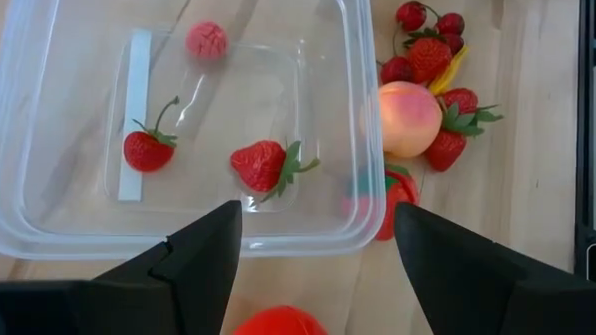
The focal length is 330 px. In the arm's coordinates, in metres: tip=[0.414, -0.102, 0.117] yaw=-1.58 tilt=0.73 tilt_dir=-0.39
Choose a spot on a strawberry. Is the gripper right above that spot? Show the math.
Strawberry: at (265, 164)
Spot straight below the gripper: (284, 227)
Offset right in the image ≈ -0.001 m
Offset up in the image ≈ 0.040 m
Image right, in the arm's axes = (cos(yaw), sin(yaw)) = (cos(-1.58), sin(-1.58)) = (-0.009, -1.000)
Image up, in the arm's axes = (-sin(yaw), cos(yaw)) = (1.000, -0.009)
Move = offset right · image right + offset up · image up = -0.001 · (-0.009, -1.000) + 0.040 · (1.000, -0.009) = (0.040, 0.001) m
Goal = tip + move = (0.414, -0.102) + (0.040, 0.001) = (0.454, -0.101) m
Distance to move = √(0.040² + 0.001²) = 0.040 m
Lined up (within 0.02 m)? 0.040 ≥ 0.02, so no
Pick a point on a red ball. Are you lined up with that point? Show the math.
Red ball: at (283, 320)
Spot straight below the gripper: (284, 227)
Offset right in the image ≈ 0.008 m
Offset up in the image ≈ -0.043 m
Image right, in the arm's axes = (cos(yaw), sin(yaw)) = (cos(-1.58), sin(-1.58)) = (-0.009, -1.000)
Image up, in the arm's axes = (-sin(yaw), cos(yaw)) = (1.000, -0.009)
Move = offset right · image right + offset up · image up = 0.008 · (-0.009, -1.000) + (-0.043) · (1.000, -0.009) = (-0.043, -0.008) m
Goal = tip + move = (0.414, -0.102) + (-0.043, -0.008) = (0.371, -0.110) m
Distance to move = √((-0.043)² + (-0.008)²) = 0.044 m
Lined up (within 0.02 m)? 0.044 ≥ 0.02, so no
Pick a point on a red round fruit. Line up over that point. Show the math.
Red round fruit: at (450, 25)
Spot straight below the gripper: (284, 227)
Offset right in the image ≈ 0.156 m
Offset up in the image ≈ 0.177 m
Image right, in the arm's axes = (cos(yaw), sin(yaw)) = (cos(-1.58), sin(-1.58)) = (-0.009, -1.000)
Image up, in the arm's axes = (-sin(yaw), cos(yaw)) = (1.000, -0.009)
Move = offset right · image right + offset up · image up = 0.156 · (-0.009, -1.000) + 0.177 · (1.000, -0.009) = (0.176, -0.158) m
Goal = tip + move = (0.414, -0.102) + (0.176, -0.158) = (0.590, -0.260) m
Distance to move = √(0.176² + (-0.158)²) = 0.237 m
Lined up before the move (within 0.02 m)? 0.237 ≥ 0.02, so no
